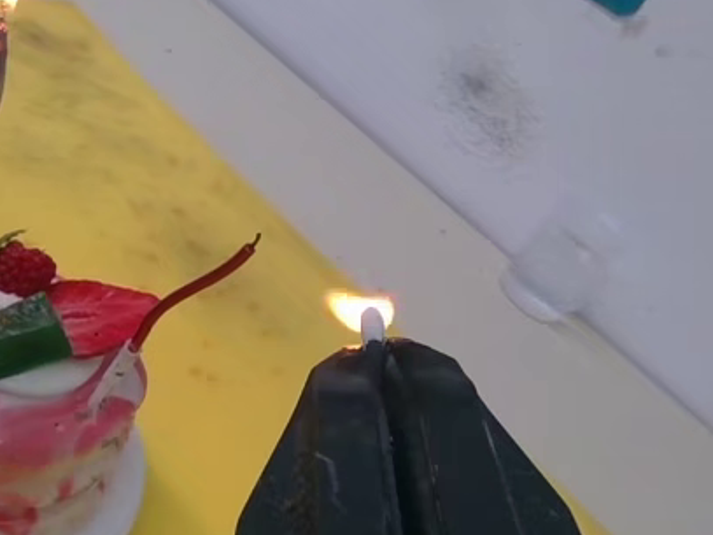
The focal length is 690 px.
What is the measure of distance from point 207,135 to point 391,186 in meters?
0.192

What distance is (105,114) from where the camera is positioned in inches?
18.17

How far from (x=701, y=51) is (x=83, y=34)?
0.504 metres

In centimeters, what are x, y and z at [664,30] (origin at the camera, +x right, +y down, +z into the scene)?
(25.9, -19.9, 59.1)

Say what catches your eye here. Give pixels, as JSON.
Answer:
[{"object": "unlit thin reddish candle", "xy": [198, 283]}, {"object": "short burning match", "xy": [368, 327]}]

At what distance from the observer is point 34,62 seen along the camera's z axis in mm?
463

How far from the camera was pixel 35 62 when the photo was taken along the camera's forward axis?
46.4 centimetres

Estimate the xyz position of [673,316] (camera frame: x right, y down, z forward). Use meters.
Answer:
(0.286, 0.045, 0.628)

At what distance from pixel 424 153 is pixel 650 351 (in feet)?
0.962

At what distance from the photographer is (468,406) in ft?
0.252

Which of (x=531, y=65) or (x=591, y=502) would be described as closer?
(x=591, y=502)

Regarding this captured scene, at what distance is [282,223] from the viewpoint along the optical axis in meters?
0.478

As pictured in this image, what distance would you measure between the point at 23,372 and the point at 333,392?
0.105m

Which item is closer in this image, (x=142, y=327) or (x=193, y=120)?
(x=142, y=327)

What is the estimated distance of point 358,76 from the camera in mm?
751

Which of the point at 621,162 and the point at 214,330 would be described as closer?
the point at 214,330

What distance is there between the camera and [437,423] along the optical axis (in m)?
0.073

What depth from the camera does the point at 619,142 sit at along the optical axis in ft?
2.050
